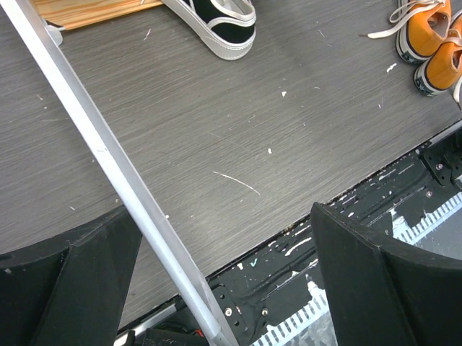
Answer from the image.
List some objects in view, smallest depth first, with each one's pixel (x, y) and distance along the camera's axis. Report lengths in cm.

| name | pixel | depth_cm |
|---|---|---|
| black and white sneaker | [227, 27] | 41.2 |
| orange sneaker | [443, 71] | 49.5 |
| orange sneaker | [421, 26] | 50.6 |

